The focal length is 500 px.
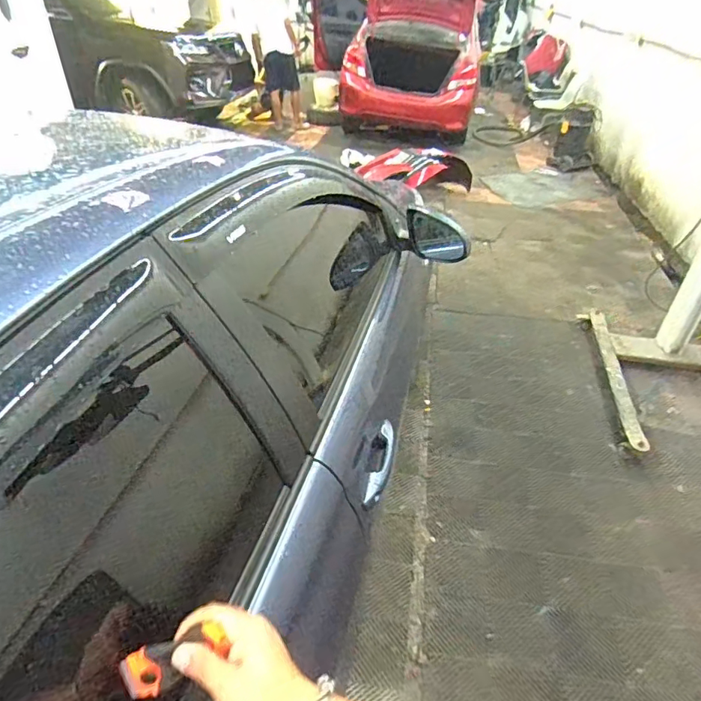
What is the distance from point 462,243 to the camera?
147.1 cm

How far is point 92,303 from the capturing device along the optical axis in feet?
1.656

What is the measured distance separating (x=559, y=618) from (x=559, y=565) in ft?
0.643

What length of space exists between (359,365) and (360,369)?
0.010 metres

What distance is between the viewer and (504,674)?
4.963 feet

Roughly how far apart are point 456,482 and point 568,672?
2.429ft

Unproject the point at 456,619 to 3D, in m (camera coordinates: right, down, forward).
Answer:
(0.350, 0.890, 1.634)

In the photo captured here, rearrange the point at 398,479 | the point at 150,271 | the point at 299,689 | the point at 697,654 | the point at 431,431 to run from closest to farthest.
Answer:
1. the point at 299,689
2. the point at 150,271
3. the point at 697,654
4. the point at 398,479
5. the point at 431,431

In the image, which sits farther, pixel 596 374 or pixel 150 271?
pixel 596 374

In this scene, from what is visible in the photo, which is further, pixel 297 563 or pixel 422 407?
pixel 422 407

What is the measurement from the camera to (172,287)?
60.3 cm

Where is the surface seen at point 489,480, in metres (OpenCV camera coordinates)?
(0.585, 0.549, 2.100)

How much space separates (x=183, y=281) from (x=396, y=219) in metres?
1.156

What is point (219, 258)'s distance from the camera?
0.698 m

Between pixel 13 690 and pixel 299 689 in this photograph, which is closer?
pixel 299 689

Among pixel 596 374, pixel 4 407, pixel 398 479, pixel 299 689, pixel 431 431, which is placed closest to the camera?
pixel 4 407

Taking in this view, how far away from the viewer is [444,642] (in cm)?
157.4

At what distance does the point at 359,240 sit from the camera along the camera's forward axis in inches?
59.32

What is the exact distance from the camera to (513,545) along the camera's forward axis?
1.871 metres

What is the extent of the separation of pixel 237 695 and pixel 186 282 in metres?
0.443

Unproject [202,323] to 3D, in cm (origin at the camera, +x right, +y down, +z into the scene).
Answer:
(-18.6, -3.3, 63.0)

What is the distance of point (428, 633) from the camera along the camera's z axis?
5.222 ft

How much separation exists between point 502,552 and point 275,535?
55.64 inches
